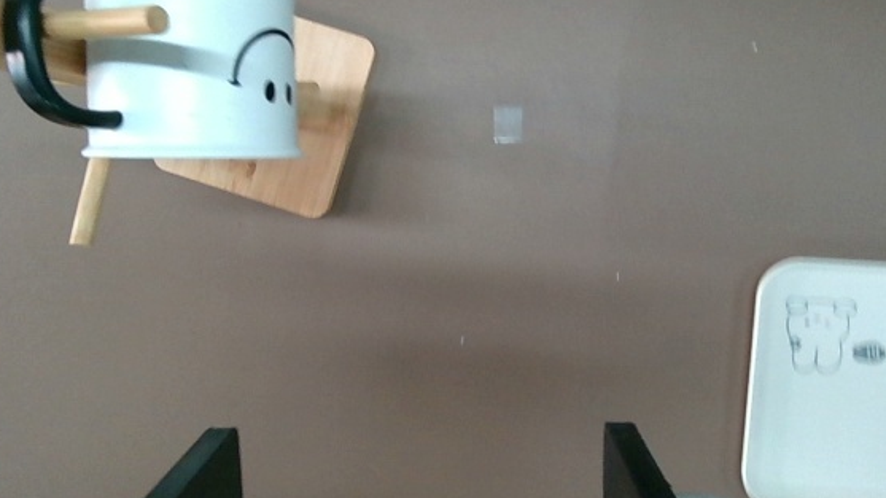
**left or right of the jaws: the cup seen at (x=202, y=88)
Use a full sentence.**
To line up with the cup seen at (x=202, y=88), the gripper must shift left.

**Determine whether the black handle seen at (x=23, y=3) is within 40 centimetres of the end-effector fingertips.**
yes

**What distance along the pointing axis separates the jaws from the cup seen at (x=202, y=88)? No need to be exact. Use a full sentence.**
In the pointing direction, the distance still to close between the jaws and the cup seen at (x=202, y=88) is 10 centimetres.

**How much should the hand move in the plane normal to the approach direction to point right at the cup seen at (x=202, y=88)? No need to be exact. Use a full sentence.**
It's 10 centimetres left and 10 centimetres up in the gripper's frame.

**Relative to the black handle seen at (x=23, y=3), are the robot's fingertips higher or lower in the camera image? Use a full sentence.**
In the camera image, the robot's fingertips appear lower than the black handle seen at (x=23, y=3).

